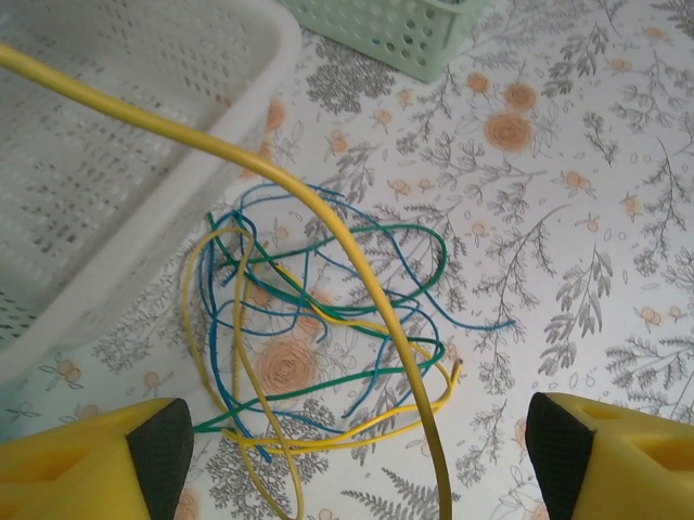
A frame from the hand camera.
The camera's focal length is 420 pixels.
- distance from camera to the spot at pixel (253, 196): 326mm.
- far object the spot at pixel (48, 208) vs the spot at pixel (410, 450): The spot at pixel (48, 208).
- the spot at pixel (120, 361) distance to camera: 280mm.
- camera-to-spot at pixel (349, 411) distance: 271mm.
- the spot at pixel (414, 141) observed depth: 347mm.
